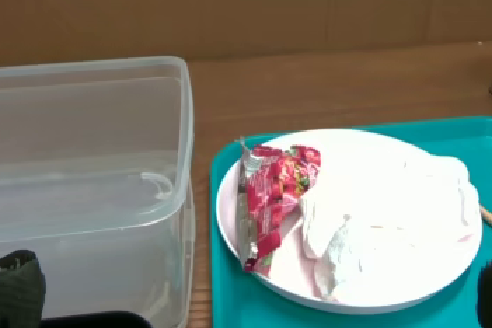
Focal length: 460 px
I need to center on the red wrapper. Shift left or right?
[A] right
[B] left
=> A
Does the pale plate @ column 344, row 143 lie closer than 0.7 m to the tips of the claw?
[A] No
[B] Yes
=> B
how far is the red wrapper in front of gripper along the direction its pointing
[A] 0.22 m
[B] 0.12 m
=> A
